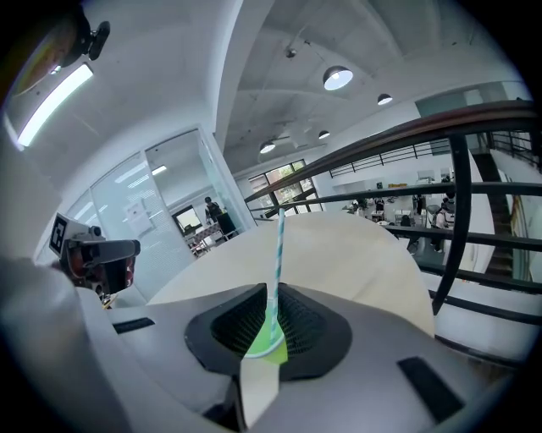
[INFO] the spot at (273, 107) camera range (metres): 3.08
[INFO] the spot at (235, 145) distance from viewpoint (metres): 4.06
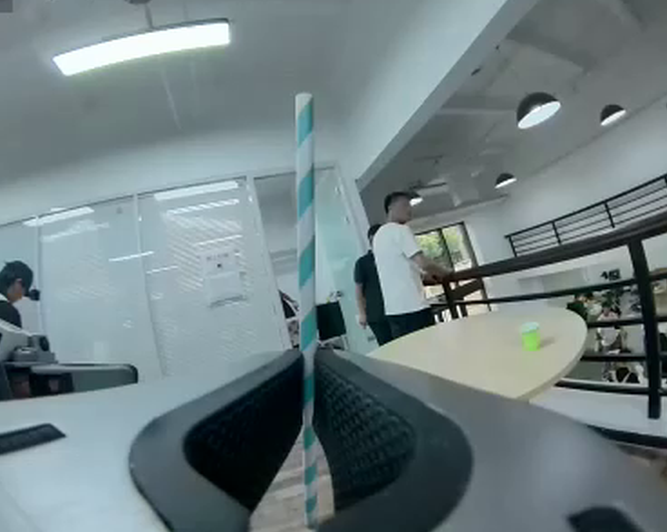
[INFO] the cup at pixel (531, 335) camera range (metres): 0.81
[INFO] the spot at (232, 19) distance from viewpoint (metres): 1.61
